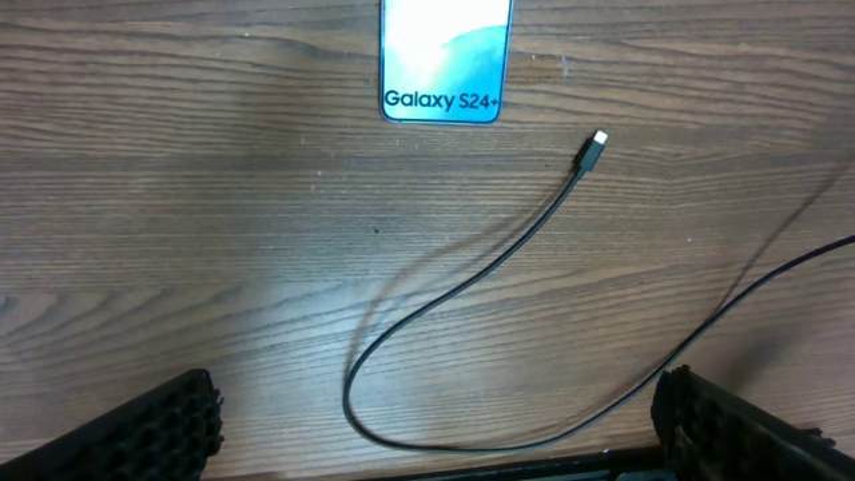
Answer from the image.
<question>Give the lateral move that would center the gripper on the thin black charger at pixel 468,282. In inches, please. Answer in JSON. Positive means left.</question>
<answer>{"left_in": -1.2}</answer>
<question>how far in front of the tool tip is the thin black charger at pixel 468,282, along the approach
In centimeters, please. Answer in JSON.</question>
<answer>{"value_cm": 20.9}</answer>
